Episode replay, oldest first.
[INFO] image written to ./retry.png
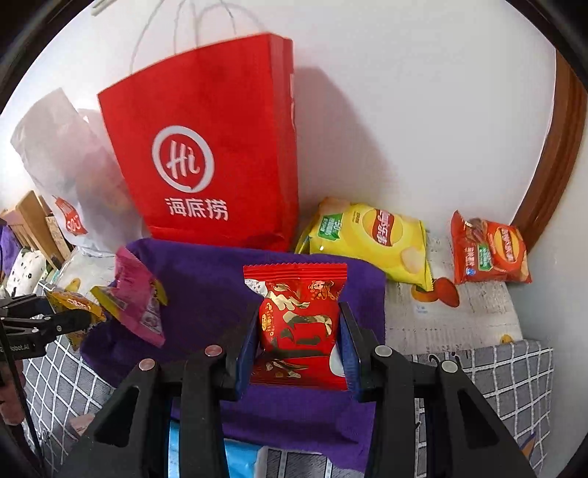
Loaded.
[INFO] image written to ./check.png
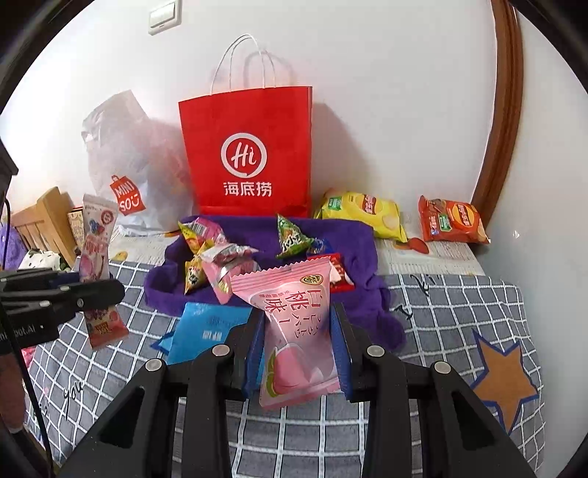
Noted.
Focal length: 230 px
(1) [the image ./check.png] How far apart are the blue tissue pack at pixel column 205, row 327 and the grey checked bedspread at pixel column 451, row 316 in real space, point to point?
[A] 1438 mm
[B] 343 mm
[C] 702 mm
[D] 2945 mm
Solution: B
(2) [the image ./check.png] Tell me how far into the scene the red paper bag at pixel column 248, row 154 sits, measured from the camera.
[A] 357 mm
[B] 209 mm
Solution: A
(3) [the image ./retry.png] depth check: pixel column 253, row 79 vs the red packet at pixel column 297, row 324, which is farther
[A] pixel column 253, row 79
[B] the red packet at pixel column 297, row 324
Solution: A
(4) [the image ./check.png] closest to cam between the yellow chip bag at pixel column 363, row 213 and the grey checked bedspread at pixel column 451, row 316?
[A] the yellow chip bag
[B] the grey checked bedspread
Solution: B
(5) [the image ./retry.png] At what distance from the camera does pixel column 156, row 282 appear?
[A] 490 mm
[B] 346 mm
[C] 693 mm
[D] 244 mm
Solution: D
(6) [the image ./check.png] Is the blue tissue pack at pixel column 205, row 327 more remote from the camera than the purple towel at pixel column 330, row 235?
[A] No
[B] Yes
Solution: A
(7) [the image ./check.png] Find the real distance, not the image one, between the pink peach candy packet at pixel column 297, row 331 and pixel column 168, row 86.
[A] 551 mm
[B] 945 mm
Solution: A
